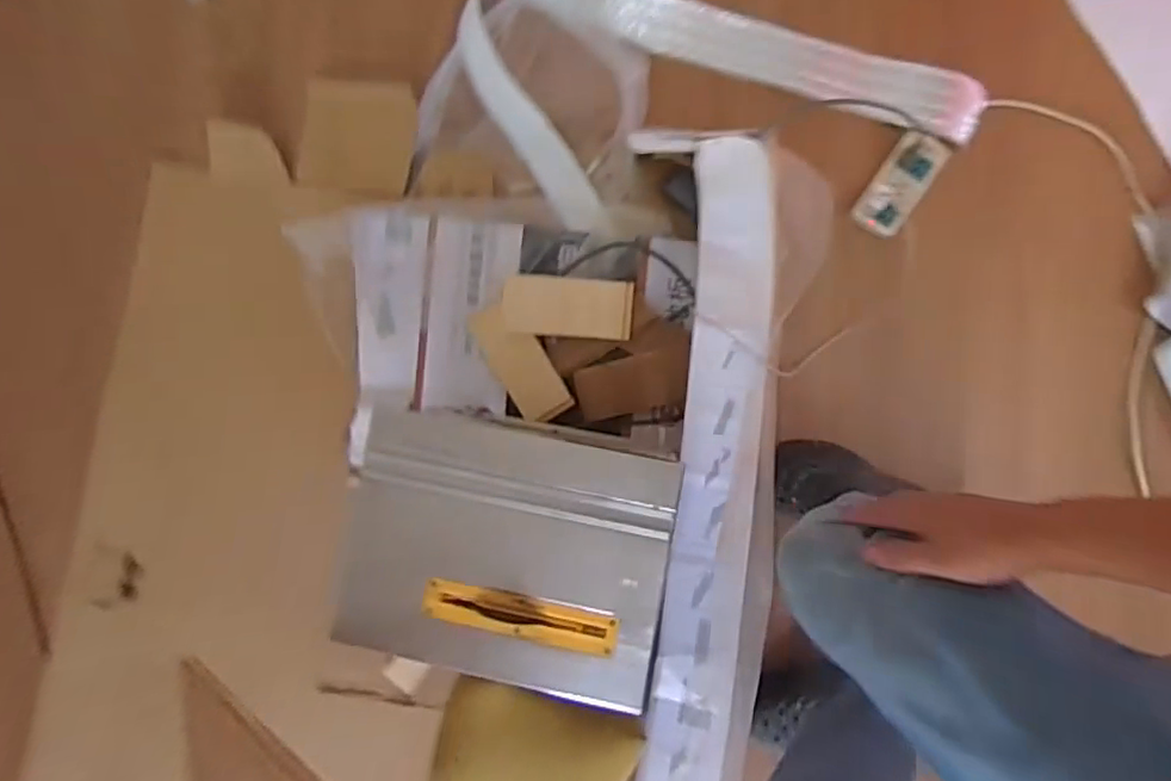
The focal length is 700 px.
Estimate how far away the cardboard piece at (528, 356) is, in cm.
112.3
